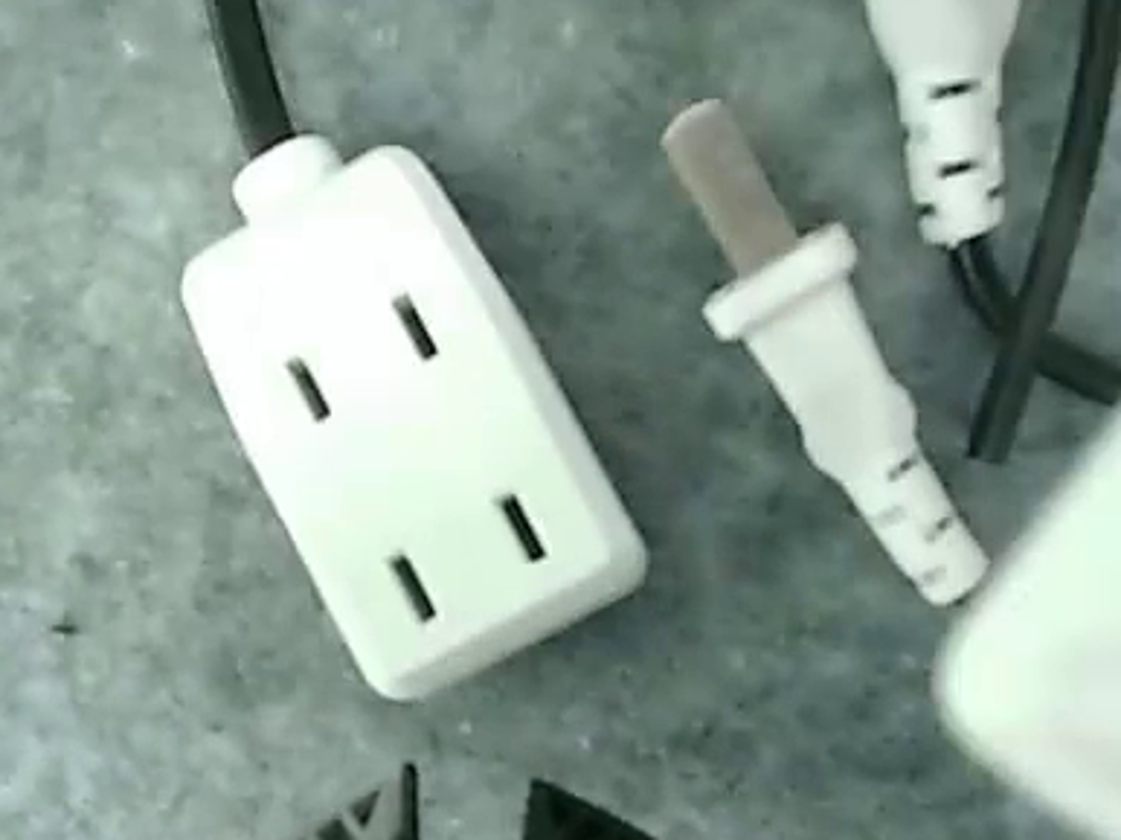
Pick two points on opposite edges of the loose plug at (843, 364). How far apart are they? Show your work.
True span ≈ 4.8 cm
Edges: (666, 133), (974, 535)
Span in pixels = sqrt((974 - 666)^2 + (535 - 133)^2) = 506 px
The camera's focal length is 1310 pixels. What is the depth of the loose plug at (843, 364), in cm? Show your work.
Depth = focal length * true span / span in pixels = 1310 * 4.8 / 506 = 12.4 cm
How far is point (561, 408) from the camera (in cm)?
12.0
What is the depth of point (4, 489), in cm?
14.5
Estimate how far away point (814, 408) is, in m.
0.12
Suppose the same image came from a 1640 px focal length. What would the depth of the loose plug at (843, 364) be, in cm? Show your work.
Depth = focal length * true span / span in pixels = 1640 * 4.8 / 506 = 15.6 cm
